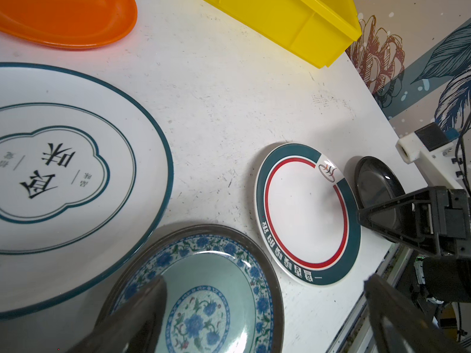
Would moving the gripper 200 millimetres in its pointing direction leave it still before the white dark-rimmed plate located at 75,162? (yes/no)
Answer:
No
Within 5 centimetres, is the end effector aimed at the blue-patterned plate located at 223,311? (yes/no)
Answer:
No
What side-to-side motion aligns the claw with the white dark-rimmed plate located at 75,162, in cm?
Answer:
That's 16.1 centimetres left.
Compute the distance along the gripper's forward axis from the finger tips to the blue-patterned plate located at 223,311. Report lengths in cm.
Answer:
Close to 4.9 centimetres.
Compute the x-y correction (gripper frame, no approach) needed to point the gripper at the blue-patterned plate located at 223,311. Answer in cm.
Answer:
Move 3.8 centimetres left and 10.6 centimetres down.
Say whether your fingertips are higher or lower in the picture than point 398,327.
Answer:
The fingertips are higher in the picture.
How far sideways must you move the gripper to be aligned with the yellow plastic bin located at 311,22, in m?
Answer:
0.084 metres right.
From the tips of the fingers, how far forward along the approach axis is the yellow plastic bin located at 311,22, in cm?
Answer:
Roughly 37.4 centimetres ahead of the tips.
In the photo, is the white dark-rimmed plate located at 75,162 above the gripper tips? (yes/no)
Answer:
Yes.
